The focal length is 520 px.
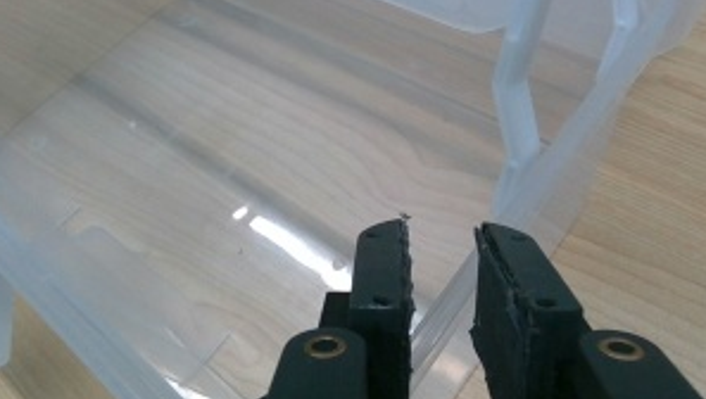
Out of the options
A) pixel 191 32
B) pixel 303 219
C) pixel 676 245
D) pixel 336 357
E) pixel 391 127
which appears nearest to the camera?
pixel 336 357

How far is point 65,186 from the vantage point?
0.295 meters

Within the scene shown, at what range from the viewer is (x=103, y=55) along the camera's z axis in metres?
0.357

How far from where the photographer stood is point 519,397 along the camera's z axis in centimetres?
7.4

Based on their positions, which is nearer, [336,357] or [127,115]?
[336,357]

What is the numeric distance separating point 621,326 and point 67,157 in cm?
29.9

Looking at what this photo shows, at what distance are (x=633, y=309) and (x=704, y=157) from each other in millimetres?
85

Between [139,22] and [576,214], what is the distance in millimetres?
311

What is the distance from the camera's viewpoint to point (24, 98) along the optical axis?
34.8cm

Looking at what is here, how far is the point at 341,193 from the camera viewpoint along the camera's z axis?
25.2 centimetres

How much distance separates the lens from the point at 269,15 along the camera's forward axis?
34.5 cm

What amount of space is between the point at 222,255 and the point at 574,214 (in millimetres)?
161

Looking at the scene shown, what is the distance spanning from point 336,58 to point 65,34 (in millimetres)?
204

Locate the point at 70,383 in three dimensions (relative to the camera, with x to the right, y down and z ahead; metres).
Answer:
(-0.121, 0.079, 0.226)

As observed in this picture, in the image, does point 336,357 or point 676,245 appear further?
point 676,245

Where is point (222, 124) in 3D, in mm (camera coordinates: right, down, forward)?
(-71, -41, 296)

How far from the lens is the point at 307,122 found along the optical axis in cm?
28.3

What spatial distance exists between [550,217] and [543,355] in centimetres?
14.3

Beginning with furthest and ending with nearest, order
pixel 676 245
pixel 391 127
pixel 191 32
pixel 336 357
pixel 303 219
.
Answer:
pixel 191 32 → pixel 391 127 → pixel 303 219 → pixel 676 245 → pixel 336 357

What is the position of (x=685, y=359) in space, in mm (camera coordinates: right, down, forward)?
(123, 59, 177)

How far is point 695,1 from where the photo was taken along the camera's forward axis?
274mm

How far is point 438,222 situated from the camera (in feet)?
0.760

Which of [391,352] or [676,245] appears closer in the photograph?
[391,352]
